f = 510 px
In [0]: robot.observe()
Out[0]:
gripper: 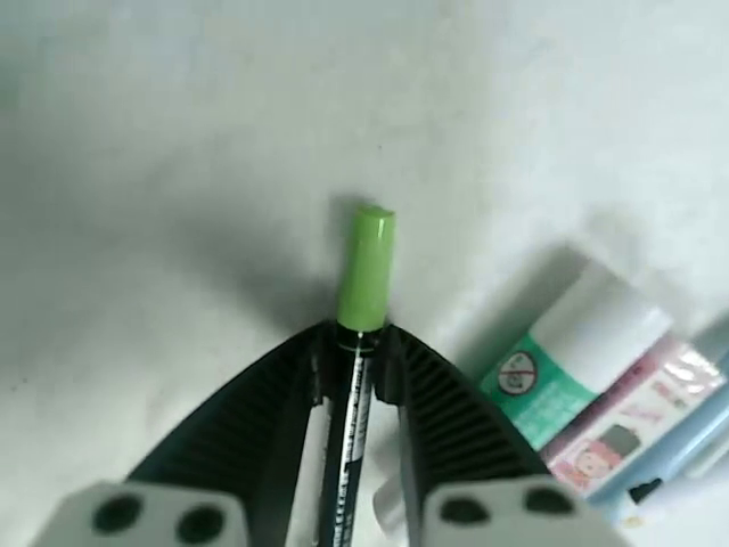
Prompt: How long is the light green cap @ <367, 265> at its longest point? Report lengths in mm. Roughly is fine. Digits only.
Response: 30

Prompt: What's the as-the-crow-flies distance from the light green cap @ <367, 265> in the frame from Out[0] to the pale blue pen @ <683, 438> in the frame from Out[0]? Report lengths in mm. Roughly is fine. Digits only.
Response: 96

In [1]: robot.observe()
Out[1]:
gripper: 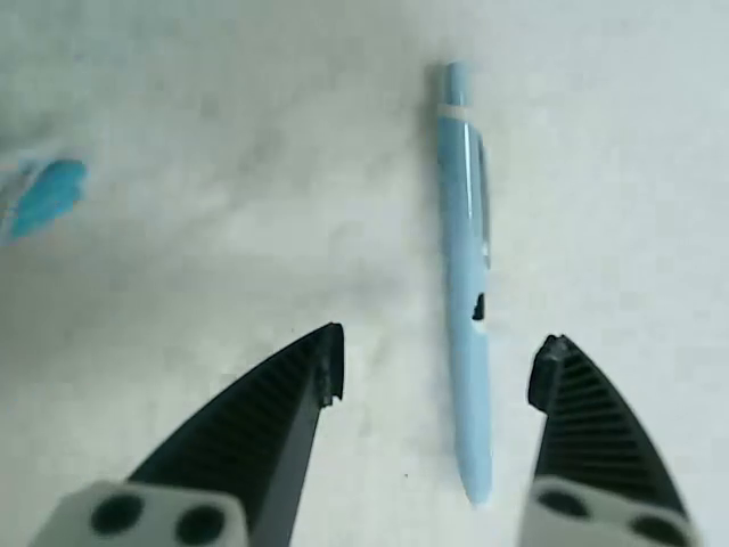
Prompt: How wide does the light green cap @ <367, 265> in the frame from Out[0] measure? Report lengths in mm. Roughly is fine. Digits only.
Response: 11

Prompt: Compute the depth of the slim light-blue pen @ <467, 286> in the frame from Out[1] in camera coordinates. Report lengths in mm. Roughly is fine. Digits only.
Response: 157

